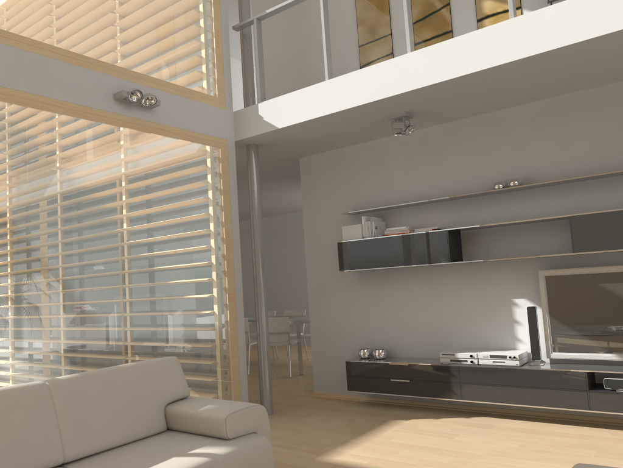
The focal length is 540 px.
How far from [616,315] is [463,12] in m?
3.02

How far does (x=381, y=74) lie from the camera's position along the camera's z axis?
437 cm

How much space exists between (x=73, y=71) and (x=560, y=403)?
452 cm

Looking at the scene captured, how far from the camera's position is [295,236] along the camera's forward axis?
11112 mm

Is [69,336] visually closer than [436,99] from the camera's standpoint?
Yes

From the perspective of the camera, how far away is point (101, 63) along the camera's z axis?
4.24m

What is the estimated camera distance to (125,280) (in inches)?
166

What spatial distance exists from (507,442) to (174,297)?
2847 millimetres

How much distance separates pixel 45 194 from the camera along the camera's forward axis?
12.4 ft

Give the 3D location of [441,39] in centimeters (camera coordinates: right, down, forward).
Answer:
(126, -188, 523)

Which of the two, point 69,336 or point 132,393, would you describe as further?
point 69,336

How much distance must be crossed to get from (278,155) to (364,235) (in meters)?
1.42

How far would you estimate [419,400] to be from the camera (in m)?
5.27

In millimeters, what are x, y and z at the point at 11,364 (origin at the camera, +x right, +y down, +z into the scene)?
(-1933, 840, 3473)

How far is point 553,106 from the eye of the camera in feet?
15.1

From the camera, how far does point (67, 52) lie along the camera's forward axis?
13.2 ft

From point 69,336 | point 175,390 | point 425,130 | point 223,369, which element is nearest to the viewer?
point 175,390

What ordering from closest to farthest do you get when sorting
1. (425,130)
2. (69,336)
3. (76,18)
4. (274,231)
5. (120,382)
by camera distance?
(120,382)
(69,336)
(76,18)
(425,130)
(274,231)

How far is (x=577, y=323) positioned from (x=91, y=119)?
4154mm

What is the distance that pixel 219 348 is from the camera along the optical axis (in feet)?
16.1

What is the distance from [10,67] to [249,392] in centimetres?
430

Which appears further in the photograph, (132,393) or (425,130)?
(425,130)

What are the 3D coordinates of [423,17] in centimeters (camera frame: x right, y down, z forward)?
(111, -215, 536)
